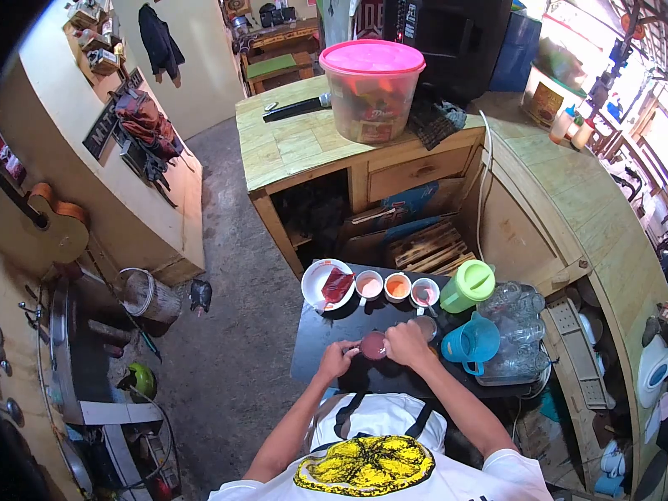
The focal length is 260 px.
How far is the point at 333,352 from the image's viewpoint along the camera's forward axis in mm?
590

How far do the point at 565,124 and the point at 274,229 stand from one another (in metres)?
1.117

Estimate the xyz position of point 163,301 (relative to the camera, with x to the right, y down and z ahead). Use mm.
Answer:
(-1129, 327, 1391)

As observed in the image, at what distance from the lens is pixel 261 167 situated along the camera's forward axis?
2.161 ft

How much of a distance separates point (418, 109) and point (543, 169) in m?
0.450

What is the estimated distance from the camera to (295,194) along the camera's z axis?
0.804 meters

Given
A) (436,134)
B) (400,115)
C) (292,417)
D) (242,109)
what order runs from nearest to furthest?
1. (292,417)
2. (400,115)
3. (436,134)
4. (242,109)

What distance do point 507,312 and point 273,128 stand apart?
97.3cm

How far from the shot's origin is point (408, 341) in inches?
19.57

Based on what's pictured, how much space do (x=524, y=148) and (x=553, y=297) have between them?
0.543 m

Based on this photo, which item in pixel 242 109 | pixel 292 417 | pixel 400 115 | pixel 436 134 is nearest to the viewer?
pixel 292 417

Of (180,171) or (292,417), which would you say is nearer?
(292,417)

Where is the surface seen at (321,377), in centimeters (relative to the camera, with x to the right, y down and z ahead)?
(-3.2, 28.4, 52.8)

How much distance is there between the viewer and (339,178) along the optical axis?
769mm

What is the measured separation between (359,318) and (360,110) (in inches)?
23.13

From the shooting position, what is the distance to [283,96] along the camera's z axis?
2.691 ft

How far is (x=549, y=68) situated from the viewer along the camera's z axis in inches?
18.26

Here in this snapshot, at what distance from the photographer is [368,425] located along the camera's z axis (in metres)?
0.426

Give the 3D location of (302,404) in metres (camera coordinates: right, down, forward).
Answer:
(-0.073, 0.317, 0.461)

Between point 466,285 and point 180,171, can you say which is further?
point 180,171

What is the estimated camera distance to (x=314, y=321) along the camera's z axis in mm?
765

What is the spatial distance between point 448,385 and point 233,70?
2997 mm
